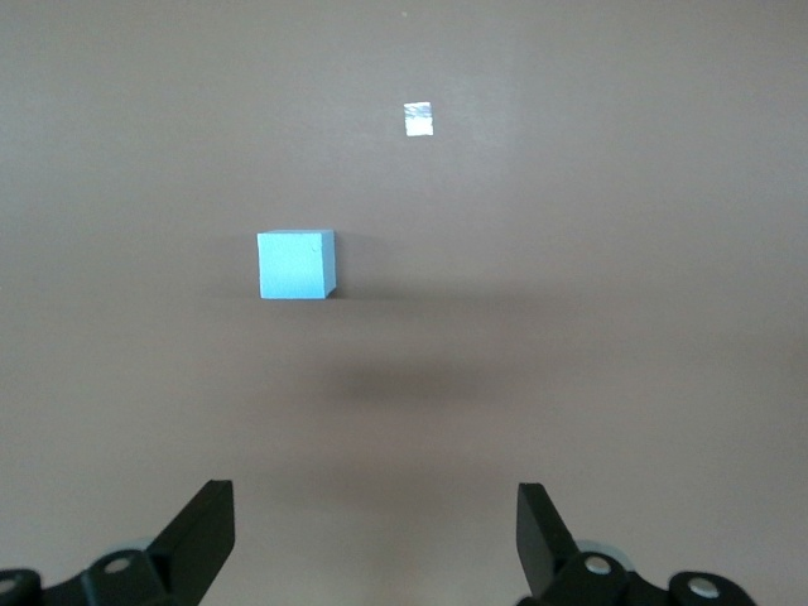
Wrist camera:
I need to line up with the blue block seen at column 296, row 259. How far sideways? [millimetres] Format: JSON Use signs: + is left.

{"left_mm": 92}

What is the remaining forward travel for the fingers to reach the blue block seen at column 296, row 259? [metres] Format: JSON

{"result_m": 0.29}

